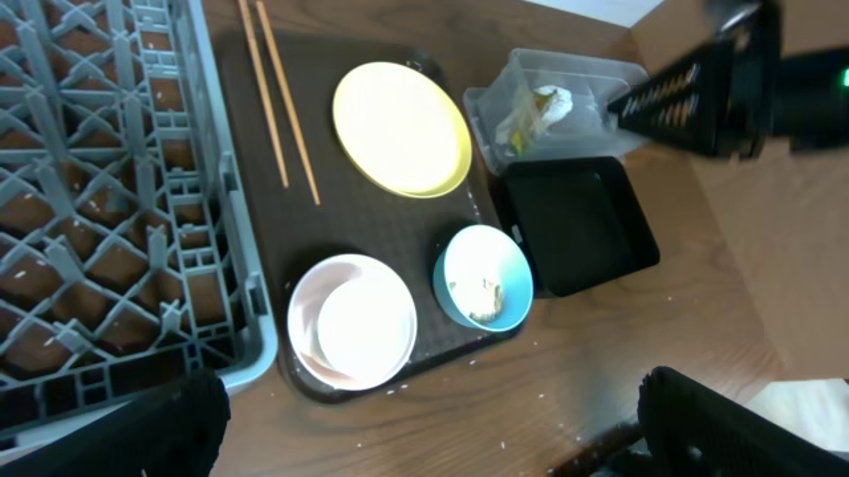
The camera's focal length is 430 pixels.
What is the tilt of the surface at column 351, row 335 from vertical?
approximately 72°

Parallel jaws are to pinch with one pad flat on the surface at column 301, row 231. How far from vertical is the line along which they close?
approximately 0°

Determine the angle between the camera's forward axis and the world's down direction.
approximately 36°

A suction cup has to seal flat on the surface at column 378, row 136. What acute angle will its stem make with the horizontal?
approximately 89°

